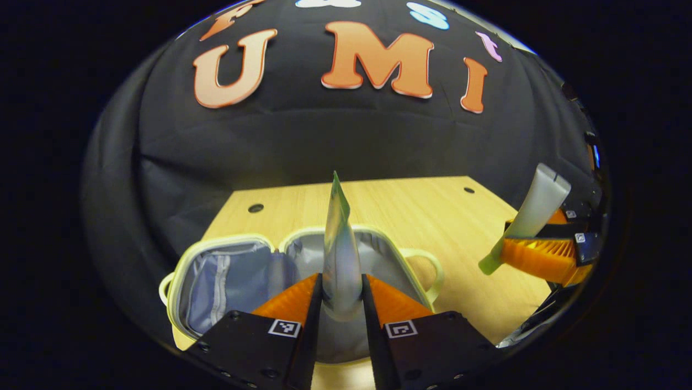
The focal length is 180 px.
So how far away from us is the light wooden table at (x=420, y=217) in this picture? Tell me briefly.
Estimated at 20.6 inches.
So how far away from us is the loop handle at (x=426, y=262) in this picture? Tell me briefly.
Estimated at 13.9 inches.
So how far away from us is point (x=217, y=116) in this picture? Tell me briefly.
Estimated at 15.8 inches.
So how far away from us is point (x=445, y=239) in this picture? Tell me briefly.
Estimated at 16.8 inches.
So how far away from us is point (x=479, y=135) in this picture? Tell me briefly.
Estimated at 24.4 inches.
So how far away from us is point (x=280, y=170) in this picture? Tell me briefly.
Estimated at 23.8 inches.
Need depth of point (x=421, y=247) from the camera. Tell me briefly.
Looks like 16.0 inches.
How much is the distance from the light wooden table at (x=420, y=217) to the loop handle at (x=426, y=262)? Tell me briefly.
Roughly 7.9 inches.
